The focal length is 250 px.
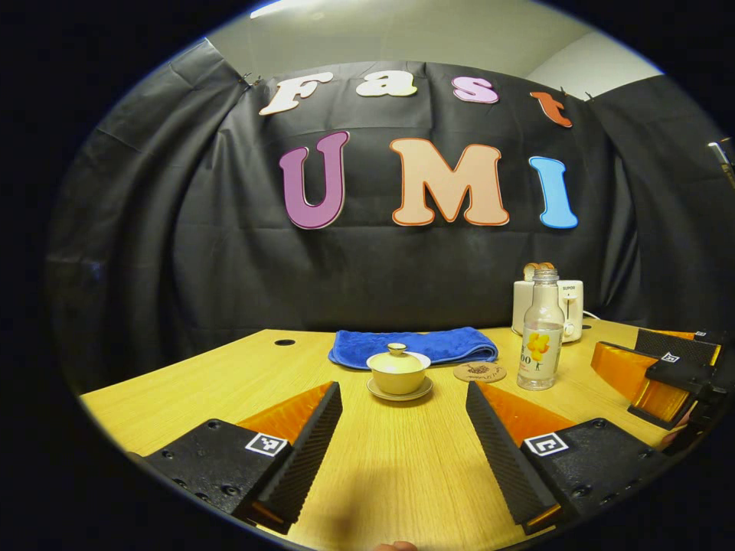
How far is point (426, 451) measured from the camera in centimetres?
17.3

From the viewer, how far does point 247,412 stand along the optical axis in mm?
243

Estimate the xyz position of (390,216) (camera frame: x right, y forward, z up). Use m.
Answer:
(0.061, 0.673, 0.188)

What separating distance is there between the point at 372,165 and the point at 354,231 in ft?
0.78

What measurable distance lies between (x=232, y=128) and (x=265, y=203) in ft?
1.50

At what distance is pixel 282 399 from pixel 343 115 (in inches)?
36.09

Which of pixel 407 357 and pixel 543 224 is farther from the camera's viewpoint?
pixel 543 224

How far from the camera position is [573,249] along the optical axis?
57.2 cm

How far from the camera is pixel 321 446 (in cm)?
9.2

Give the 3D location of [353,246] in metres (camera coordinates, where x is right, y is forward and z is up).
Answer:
(-0.042, 0.697, 0.093)

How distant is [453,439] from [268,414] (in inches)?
7.75

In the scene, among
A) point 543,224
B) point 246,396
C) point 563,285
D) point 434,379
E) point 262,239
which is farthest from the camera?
point 262,239

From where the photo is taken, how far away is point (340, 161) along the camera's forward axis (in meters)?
0.58

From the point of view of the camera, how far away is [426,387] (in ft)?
0.96

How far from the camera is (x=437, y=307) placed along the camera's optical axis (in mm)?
672

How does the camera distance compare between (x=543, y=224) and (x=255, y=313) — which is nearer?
(x=543, y=224)

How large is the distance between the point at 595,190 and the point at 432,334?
2.734 feet

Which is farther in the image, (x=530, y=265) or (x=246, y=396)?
(x=530, y=265)

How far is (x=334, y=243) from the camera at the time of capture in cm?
70.7

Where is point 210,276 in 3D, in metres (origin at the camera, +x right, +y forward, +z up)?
(-0.519, 0.685, -0.001)

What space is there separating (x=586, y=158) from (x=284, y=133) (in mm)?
1141

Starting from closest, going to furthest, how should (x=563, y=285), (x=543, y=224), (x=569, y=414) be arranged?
1. (x=569, y=414)
2. (x=563, y=285)
3. (x=543, y=224)

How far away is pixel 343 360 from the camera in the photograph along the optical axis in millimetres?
435
